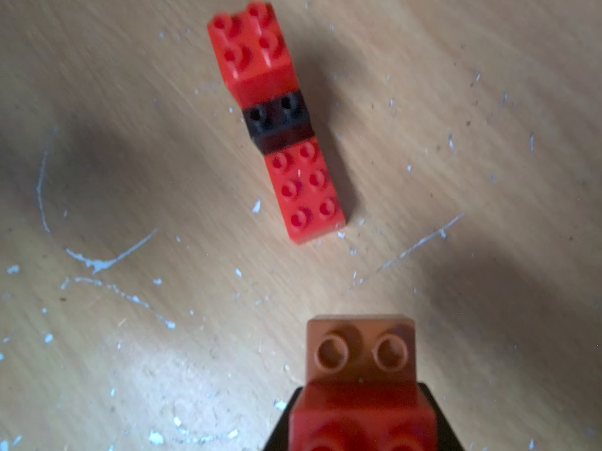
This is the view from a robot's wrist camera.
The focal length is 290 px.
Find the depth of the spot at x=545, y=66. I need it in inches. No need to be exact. 7
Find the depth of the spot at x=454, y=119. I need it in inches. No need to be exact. 7
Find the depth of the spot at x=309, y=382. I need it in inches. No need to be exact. 3
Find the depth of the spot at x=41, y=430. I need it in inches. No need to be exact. 7
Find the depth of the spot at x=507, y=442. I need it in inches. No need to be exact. 5
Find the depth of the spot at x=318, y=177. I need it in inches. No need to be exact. 6
